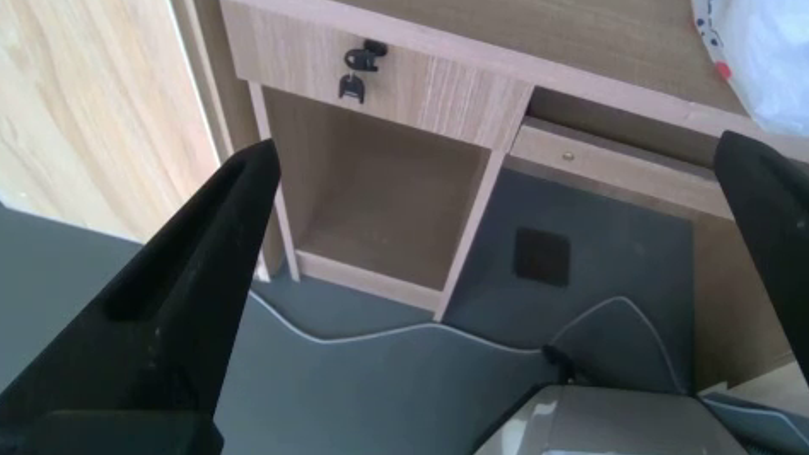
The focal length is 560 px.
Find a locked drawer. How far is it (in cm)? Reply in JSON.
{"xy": [429, 92], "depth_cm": 47.9}
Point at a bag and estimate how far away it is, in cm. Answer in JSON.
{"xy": [801, 34], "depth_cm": 35.2}
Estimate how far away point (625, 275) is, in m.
1.03
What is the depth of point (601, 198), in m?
1.15
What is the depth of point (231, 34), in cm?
48.1
